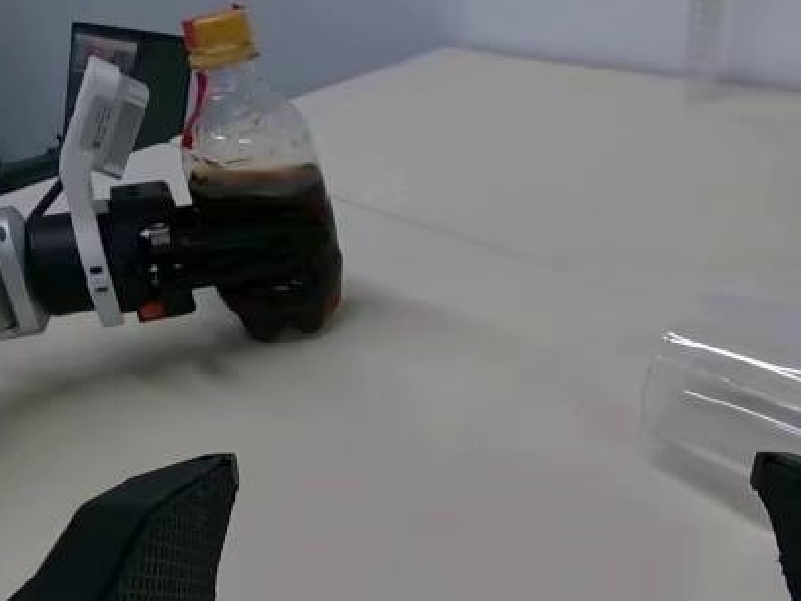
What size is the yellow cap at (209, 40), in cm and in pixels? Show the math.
Physical size ≈ 3.1 cm
Edge pixels: (186, 48), (250, 29)
Size in pixels = √((250 - 186)² + (48 - 29)²) = 67 px
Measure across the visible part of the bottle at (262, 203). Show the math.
Physical size ≈ 15.3 cm
Edge pixels: (206, 16), (300, 329)
Size in pixels = √((300 - 206)² + (329 - 16)²) = 327 px
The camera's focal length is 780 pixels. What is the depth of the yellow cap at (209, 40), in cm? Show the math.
Distance from the camera = focal length × physical size / size in pixels = 780 × 3.1 / 67 = 36.1 cm
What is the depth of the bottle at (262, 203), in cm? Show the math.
Distance from the camera = focal length × physical size / size in pixels = 780 × 15.3 / 327 = 36.5 cm
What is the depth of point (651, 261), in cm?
44.3
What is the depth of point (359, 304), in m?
0.437
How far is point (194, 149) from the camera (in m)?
0.374
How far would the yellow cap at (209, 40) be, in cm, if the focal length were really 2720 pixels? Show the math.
Distance from the camera = focal length × physical size / size in pixels = 2720 × 3.1 / 67 = 125.9 cm
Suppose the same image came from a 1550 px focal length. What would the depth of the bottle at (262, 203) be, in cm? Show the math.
Distance from the camera = focal length × physical size / size in pixels = 1550 × 15.3 / 327 = 72.5 cm
